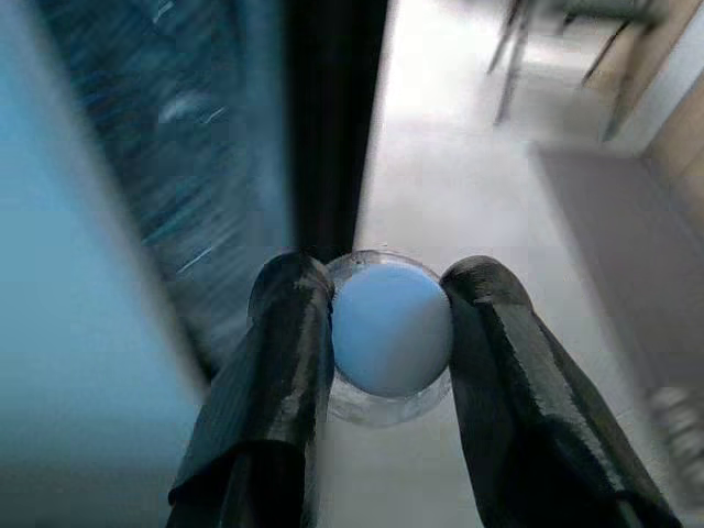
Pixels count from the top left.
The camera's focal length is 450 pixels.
> Could you estimate how far the surface at (686, 435) is from the camera?
(A) 43 cm (B) 89 cm (C) 21 cm
B
> Find out if the surface at (547, 383) is farther than 14 cm from the camera
(A) No (B) Yes
A
> Could you check if the surface at (383, 376) is closer to the camera than 10 cm?
(A) No (B) Yes
B
> How much more distant from the viewpoint is the surface at (670, 430) than the surface at (416, 364)?
(A) 80 cm (B) 114 cm
A
> How far from the camera would you say the surface at (309, 312) is?
(A) 11 cm (B) 8 cm
B
> What's the depth to the surface at (559, 351)?
(A) 7 cm (B) 5 cm
A
> Checking: how far is the surface at (686, 435) from the surface at (309, 312)?
(A) 111 cm (B) 53 cm
A
> Estimate the distance that separates the surface at (670, 430) and the surface at (383, 376).
(A) 201 cm (B) 107 cm
B
